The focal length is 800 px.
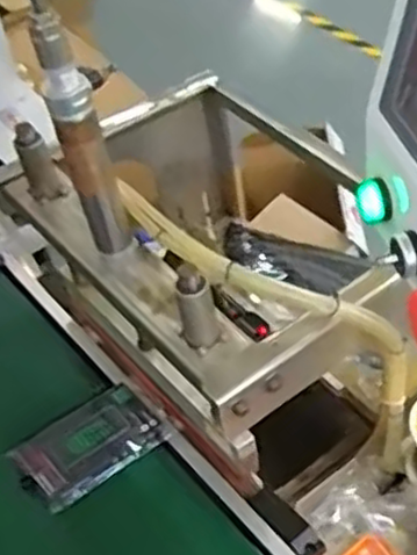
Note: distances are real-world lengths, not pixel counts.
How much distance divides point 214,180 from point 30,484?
1.457ft

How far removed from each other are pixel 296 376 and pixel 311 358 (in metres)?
0.020

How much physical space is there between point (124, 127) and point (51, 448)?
0.346 m

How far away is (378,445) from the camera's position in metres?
0.836

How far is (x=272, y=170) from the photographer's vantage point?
206.8cm

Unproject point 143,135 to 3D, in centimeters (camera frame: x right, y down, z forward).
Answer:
(-6.8, -15.5, 92.2)

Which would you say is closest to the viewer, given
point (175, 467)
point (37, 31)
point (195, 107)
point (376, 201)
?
point (376, 201)

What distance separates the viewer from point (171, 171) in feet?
3.256

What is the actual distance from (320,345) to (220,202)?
1.424 feet

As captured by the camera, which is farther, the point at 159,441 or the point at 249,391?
the point at 159,441

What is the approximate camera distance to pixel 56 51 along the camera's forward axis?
607mm

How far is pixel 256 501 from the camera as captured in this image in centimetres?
77.3

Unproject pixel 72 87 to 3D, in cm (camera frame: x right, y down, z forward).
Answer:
(-9.7, -13.7, 62.4)

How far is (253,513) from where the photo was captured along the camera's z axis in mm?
782

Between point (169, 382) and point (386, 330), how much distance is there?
0.248m

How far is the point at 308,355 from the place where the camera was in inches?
25.83

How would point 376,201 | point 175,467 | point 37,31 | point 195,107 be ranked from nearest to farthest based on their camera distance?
1. point 376,201
2. point 37,31
3. point 175,467
4. point 195,107

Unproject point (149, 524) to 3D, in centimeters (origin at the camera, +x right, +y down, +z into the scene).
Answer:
(-5.7, 24.2, 77.5)

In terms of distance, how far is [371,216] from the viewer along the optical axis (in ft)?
1.747

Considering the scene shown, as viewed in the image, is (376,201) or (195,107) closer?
(376,201)

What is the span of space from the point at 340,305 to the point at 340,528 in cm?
29.4

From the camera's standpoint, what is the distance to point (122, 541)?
76.3 centimetres
